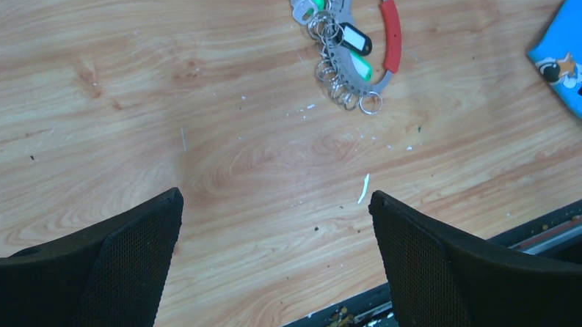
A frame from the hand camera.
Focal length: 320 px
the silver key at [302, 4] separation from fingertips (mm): 247
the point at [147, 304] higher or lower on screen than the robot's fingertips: lower
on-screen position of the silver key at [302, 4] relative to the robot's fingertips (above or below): above
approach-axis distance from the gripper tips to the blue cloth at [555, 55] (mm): 263
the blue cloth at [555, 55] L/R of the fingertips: right
